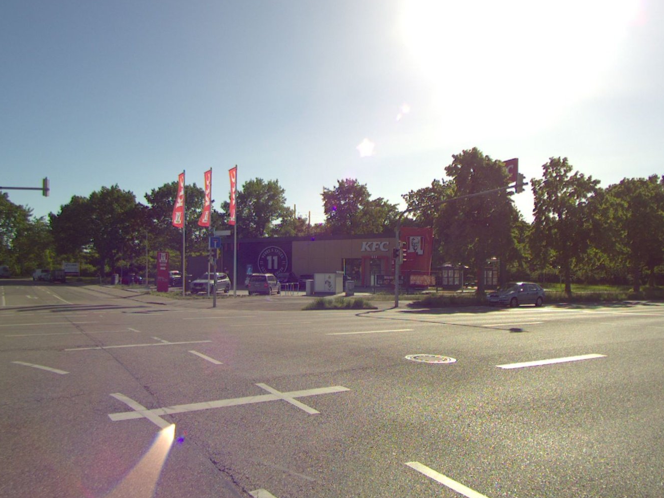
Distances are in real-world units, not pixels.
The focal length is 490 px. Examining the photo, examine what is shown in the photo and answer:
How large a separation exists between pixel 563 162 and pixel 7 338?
47.4m

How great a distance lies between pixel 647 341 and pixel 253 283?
29.2 meters

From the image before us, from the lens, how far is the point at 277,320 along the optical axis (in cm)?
1572

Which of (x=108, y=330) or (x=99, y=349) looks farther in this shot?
(x=108, y=330)

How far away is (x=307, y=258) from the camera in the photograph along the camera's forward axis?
5445cm

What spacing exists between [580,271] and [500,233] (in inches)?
1922

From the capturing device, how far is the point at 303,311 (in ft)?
68.0

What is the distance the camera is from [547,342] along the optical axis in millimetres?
10717

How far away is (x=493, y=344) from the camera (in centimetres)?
1031

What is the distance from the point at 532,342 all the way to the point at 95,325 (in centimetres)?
1116

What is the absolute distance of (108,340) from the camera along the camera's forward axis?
9893mm

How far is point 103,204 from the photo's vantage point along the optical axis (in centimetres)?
7648

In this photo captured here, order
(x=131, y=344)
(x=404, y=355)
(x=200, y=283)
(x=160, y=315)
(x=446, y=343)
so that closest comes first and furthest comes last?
(x=404, y=355)
(x=131, y=344)
(x=446, y=343)
(x=160, y=315)
(x=200, y=283)

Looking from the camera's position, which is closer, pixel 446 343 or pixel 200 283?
pixel 446 343

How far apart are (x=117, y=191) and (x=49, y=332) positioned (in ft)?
235

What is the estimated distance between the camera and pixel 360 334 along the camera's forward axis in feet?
38.3

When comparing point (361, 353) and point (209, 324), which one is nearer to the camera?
point (361, 353)

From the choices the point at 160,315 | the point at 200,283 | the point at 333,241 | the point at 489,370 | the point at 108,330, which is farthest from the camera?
the point at 333,241

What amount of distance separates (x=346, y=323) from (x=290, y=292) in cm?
2060

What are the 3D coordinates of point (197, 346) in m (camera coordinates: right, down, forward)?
(-2.51, 1.76, 9.00)

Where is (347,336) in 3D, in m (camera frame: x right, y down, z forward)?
(0.33, 1.87, 11.00)

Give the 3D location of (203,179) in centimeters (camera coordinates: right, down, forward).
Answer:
(-963, -499, 3643)

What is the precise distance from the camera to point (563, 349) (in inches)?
388
